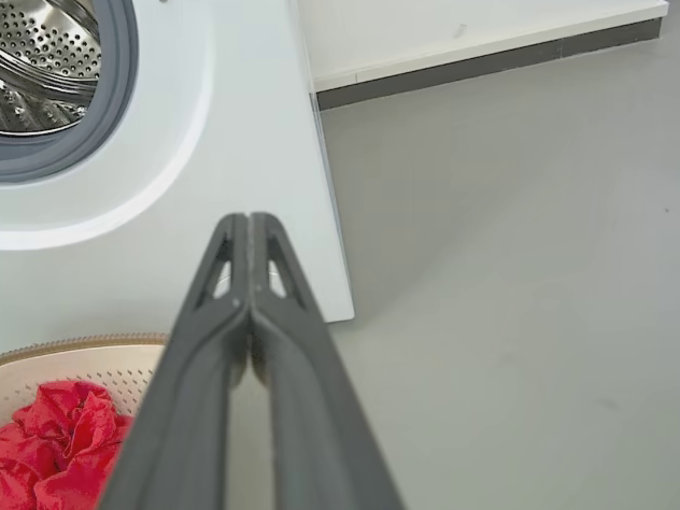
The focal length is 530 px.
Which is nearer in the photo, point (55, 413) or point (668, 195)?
point (55, 413)

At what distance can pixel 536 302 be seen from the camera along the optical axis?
2.351 feet

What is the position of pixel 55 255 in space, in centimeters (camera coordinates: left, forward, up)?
(32.3, 56.2, -0.2)

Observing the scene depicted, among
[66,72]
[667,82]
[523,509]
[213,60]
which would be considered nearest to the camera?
[213,60]

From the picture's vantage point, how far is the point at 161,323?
65.9 centimetres

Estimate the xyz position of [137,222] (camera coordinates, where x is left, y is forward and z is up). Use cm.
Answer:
(21.7, 54.1, 3.5)

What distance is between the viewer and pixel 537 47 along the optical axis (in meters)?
1.080

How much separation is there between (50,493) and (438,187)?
0.684 m

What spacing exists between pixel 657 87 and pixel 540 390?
64.9 cm

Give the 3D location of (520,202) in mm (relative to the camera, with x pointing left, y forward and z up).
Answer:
(-259, 844, 81)

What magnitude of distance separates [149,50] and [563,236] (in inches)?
23.61

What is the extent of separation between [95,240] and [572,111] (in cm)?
82.7

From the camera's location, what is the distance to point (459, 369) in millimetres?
664

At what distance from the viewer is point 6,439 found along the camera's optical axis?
1.708 ft

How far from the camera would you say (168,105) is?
470 mm

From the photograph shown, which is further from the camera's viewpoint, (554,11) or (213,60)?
(554,11)

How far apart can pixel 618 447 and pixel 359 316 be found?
0.300m

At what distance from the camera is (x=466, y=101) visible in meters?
1.062

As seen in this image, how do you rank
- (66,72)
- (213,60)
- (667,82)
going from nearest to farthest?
(213,60) → (66,72) → (667,82)

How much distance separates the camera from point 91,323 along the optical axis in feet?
2.128

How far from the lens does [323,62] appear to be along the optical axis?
1026 millimetres

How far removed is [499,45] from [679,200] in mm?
438

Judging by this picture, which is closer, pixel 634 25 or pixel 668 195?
pixel 668 195
